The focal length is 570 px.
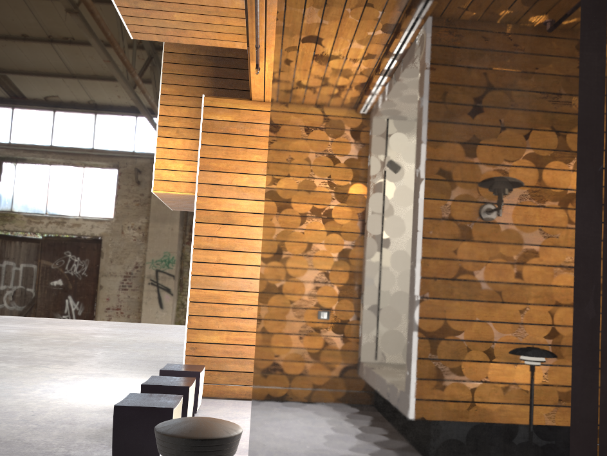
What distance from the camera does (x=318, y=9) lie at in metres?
1.41

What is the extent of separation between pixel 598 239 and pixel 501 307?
30cm

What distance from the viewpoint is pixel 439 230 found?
4.49ft

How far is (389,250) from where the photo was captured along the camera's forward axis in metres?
1.35

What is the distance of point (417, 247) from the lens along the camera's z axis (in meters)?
1.36

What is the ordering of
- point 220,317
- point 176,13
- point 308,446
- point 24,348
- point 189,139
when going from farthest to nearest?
point 24,348 > point 189,139 > point 220,317 > point 176,13 > point 308,446

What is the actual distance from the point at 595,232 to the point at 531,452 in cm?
55

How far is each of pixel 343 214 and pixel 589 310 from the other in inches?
25.3

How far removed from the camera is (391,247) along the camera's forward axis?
1356 millimetres

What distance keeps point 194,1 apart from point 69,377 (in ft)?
14.7

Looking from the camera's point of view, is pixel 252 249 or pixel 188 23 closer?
pixel 188 23

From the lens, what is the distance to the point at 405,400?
132cm

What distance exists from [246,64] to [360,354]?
6409mm

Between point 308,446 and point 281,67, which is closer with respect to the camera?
point 308,446

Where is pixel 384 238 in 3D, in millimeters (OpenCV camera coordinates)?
(193, 26, 1357)

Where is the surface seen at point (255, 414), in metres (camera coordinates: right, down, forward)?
(-0.11, 0.43, 1.29)

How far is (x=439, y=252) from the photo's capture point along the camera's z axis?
1.36 m

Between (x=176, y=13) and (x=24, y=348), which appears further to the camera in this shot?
(x=24, y=348)

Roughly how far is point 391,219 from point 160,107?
6229 millimetres

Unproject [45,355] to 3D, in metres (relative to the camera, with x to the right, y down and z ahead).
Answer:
(-3.68, 1.82, 8.08)

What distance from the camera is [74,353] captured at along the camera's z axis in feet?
27.8

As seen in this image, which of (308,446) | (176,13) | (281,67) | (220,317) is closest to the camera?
(308,446)

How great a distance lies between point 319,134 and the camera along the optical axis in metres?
1.37
